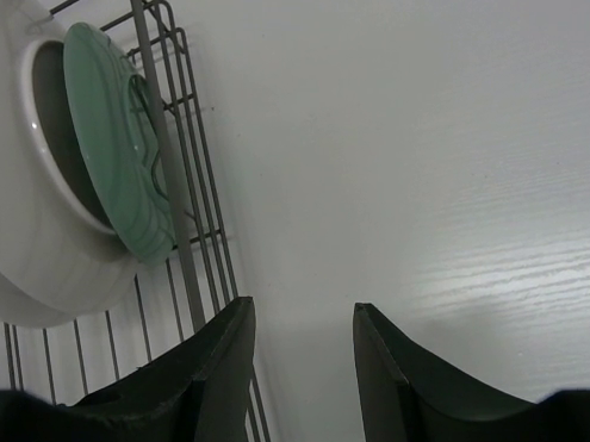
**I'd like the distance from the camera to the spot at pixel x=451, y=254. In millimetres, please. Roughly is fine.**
293mm

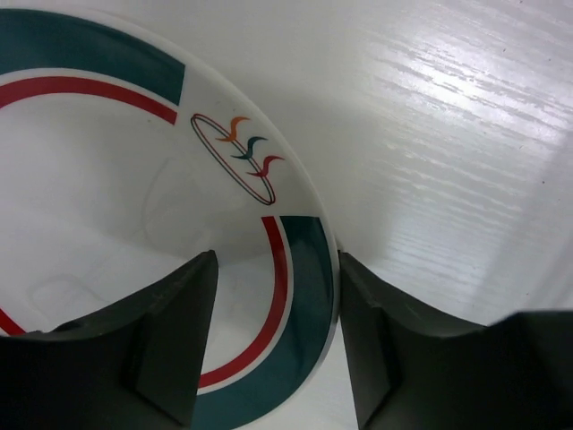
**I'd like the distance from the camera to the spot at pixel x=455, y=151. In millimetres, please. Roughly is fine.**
122mm

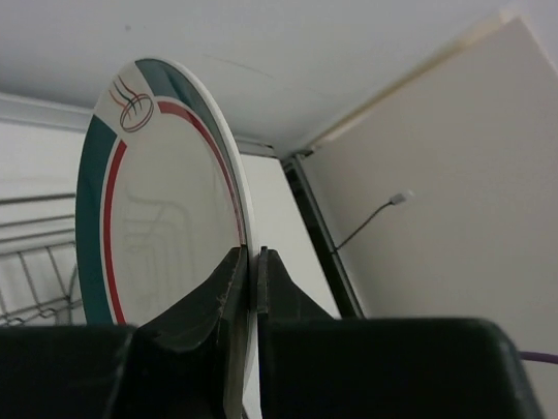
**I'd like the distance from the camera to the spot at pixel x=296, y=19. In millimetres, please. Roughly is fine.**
642mm

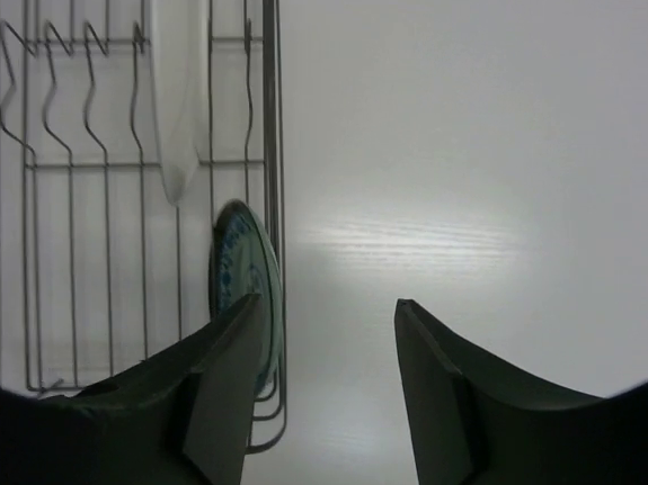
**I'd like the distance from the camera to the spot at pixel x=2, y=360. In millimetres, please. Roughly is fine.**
393mm

